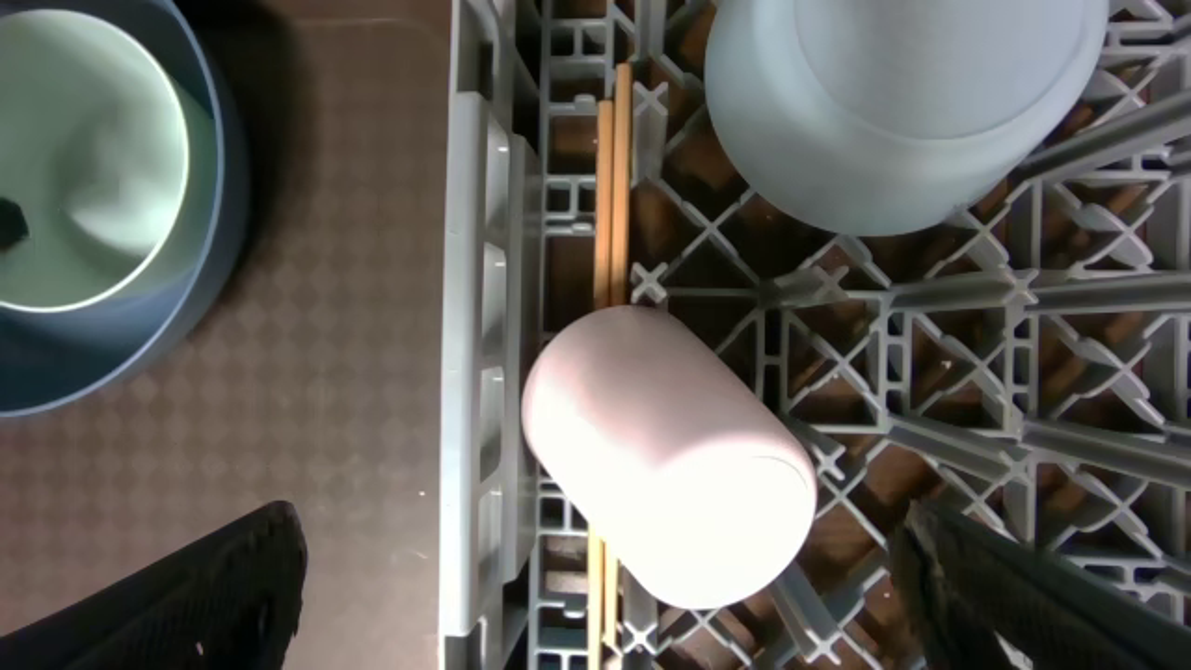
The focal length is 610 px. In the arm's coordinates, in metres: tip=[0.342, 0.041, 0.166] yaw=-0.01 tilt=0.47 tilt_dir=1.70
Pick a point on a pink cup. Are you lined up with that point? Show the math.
Pink cup: at (680, 466)
Going straight down, the gripper lands at: (609, 471)
Offset right in the picture ≈ 0.019 m
Offset up in the picture ≈ 0.003 m
Picture right, in the arm's axes = (cos(yaw), sin(yaw)) = (cos(-0.01), sin(-0.01)) = (1.000, -0.010)
Picture up, in the arm's axes = (-sin(yaw), cos(yaw)) = (0.010, 1.000)
Move = offset right * picture right + offset up * picture up = 0.019 * (1.000, -0.010) + 0.003 * (0.010, 1.000) = (0.019, 0.003) m
Target = tip + move = (0.342, 0.041) + (0.019, 0.003) = (0.361, 0.044) m
Length of the move = sqrt(0.019^2 + 0.003^2) = 0.019 m
Lined up (within 0.02 m)? 0.019 < 0.02, so yes
